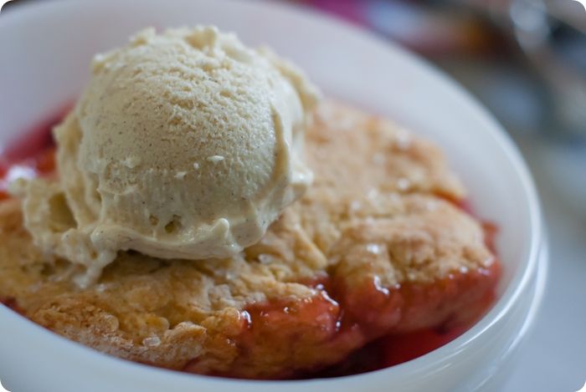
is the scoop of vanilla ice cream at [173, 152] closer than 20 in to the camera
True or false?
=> True.
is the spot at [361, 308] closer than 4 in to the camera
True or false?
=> False.
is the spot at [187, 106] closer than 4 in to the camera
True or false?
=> False.
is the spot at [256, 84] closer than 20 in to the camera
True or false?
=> True.
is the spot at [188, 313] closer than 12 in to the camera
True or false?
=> True.
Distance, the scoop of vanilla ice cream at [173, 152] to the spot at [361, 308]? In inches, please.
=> 2 in.
